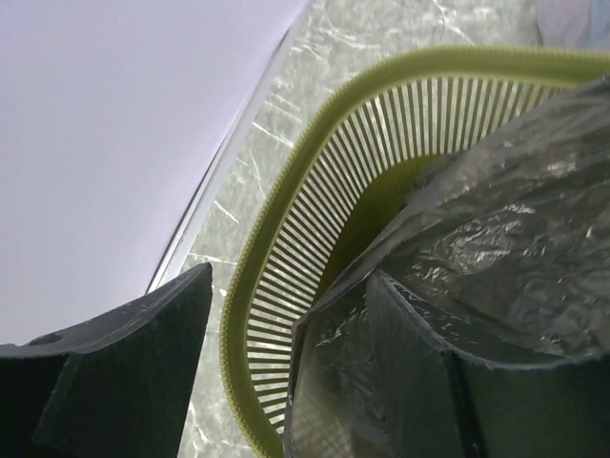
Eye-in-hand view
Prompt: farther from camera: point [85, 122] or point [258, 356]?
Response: point [85, 122]

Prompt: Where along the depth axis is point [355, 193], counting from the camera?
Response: about 28.6 centimeters

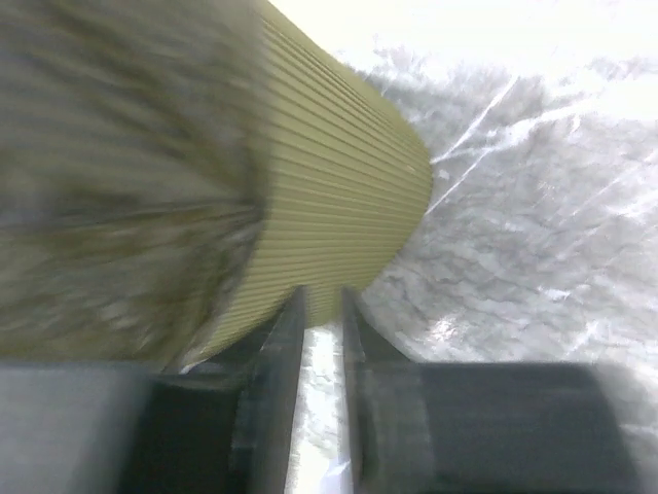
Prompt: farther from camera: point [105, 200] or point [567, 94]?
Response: point [567, 94]

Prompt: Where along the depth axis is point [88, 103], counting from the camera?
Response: about 8.5 centimeters

